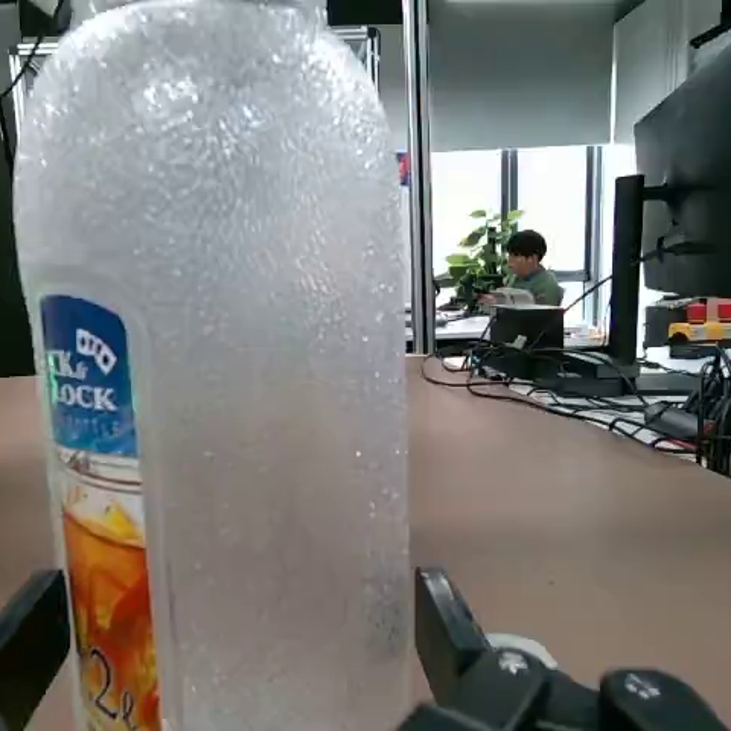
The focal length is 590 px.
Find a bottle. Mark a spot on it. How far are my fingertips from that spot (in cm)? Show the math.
Where the fingertips would meet: at (246, 574), depth: about 15.6 cm
Bottle: at (207, 204), depth: about 10.6 cm
Forward = object depth - fingertip depth = 10.6 - 15.6 = -5.0 cm
Right of the fingertips: about -0.4 cm
Down from the fingertips: about -8.4 cm
Straight-line distance = sqrt(forward^2 + right^2 + down^2) = sqrt((-5.0)^2 + (-0.4)^2 + (-8.4)^2) = 9.8 cm
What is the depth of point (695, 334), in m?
1.289
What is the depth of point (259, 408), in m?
0.113
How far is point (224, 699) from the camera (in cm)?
12.0
